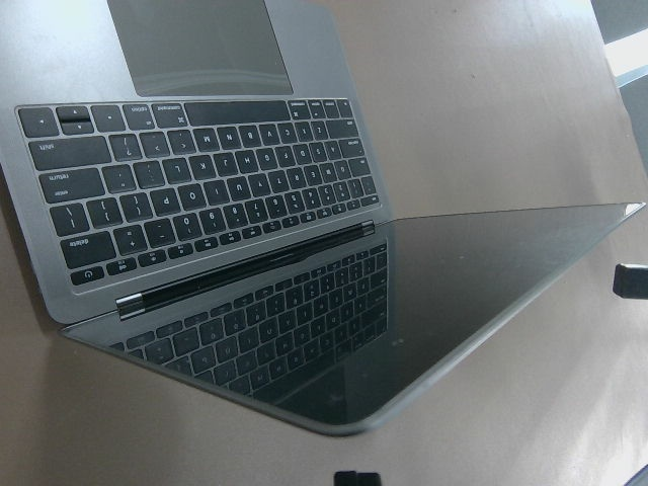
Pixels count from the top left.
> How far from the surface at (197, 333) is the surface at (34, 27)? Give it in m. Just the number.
0.20
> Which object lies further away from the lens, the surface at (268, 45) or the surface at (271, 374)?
surface at (268, 45)
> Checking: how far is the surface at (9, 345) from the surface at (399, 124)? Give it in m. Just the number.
0.40
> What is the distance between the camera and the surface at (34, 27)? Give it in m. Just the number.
0.27
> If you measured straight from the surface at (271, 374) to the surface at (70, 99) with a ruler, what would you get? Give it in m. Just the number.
0.22
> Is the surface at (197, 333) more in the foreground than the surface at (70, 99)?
yes
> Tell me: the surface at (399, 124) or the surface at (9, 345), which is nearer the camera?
surface at (9, 345)
